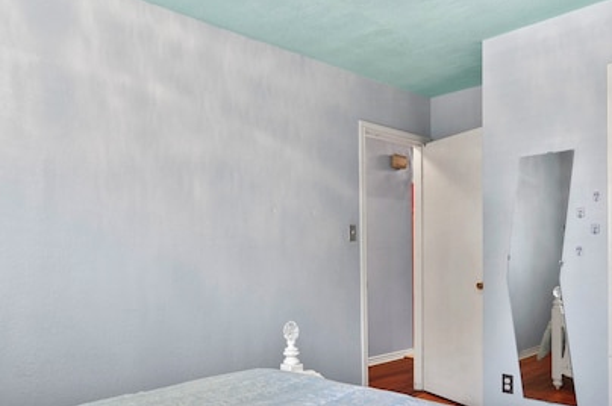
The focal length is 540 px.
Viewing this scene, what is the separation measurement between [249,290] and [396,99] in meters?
2.02

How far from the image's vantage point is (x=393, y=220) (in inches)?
218

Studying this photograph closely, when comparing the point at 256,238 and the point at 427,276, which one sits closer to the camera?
the point at 256,238

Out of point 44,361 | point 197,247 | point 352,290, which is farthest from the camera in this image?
point 352,290

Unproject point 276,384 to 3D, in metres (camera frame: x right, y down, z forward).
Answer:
(-0.11, 0.69, 2.01)

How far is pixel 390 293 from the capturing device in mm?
5427

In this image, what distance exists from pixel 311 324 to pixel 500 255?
1292mm

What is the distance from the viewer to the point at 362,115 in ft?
13.2

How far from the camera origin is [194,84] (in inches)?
120

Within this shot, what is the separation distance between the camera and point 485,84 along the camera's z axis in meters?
3.38

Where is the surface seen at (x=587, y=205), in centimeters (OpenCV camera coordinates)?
(153, 1, 289)

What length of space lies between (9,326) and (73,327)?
274 mm

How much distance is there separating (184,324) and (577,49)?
8.65ft

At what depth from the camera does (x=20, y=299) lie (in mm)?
2321

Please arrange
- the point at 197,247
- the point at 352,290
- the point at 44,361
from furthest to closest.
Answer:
the point at 352,290 → the point at 197,247 → the point at 44,361

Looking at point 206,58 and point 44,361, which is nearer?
point 44,361

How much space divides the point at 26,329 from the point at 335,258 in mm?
2026

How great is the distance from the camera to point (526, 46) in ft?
10.5

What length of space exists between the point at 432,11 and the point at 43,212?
2197 mm

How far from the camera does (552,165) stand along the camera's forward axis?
305 centimetres

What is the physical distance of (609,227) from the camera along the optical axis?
9.12ft

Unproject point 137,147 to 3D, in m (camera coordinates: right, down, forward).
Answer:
(-0.86, -0.28, 2.78)
